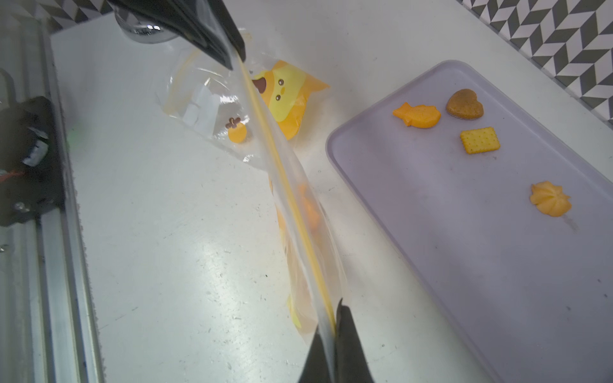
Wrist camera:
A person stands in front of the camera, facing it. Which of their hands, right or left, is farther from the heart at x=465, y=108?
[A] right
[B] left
[A] right
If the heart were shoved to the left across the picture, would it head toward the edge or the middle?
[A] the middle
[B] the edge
[A] the middle
